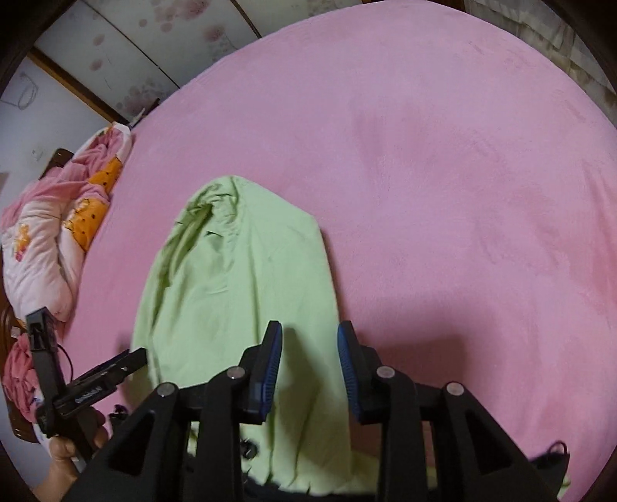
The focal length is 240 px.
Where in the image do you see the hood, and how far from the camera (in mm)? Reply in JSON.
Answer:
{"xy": [231, 278], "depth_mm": 185}

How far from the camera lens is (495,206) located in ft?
0.440

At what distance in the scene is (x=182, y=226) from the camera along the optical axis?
220 mm

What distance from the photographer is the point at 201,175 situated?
0.311 metres

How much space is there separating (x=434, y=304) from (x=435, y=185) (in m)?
0.093

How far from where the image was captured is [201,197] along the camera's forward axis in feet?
0.726

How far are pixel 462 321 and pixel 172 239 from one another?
265 mm

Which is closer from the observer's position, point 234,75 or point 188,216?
point 188,216

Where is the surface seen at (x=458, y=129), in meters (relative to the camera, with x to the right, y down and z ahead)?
(0.143, -0.128, 0.164)

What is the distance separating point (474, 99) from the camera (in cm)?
16.5

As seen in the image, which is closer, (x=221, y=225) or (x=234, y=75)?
(x=221, y=225)

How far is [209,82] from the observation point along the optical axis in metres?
0.548

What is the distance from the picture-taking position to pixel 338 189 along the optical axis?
19.6cm

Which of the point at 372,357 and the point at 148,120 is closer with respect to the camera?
the point at 372,357

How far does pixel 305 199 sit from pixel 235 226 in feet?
0.221

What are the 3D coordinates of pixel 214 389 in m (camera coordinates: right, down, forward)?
(-0.031, 0.042, 0.067)

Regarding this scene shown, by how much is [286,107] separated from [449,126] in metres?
0.222

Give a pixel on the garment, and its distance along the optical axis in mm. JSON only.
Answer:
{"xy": [295, 283], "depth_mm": 158}

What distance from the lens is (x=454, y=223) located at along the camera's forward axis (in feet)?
0.477
